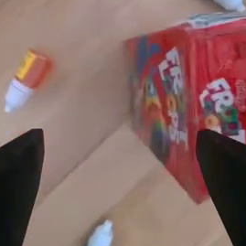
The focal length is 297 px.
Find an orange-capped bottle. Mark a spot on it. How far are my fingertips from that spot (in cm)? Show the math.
Where the fingertips would meet: pixel (123, 145), depth ~ 11.0 cm
Orange-capped bottle: pixel (27, 77), depth ~ 20.7 cm
Ahead = object depth - fingertip depth = 20.7 - 11.0 = 9.7 cm
Right of the fingertips ~ -5.7 cm
Down from the fingertips ~ -3.0 cm
Straight-line distance = sqrt(ahead**2 + right**2 + down**2) = sqrt(9.7**2 + (-5.7)**2 + (-3.0)**2) = 11.6 cm
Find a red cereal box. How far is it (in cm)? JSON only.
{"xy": [212, 110], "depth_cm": 11.5}
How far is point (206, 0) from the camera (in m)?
0.23
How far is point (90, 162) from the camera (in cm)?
24.0
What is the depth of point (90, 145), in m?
0.24
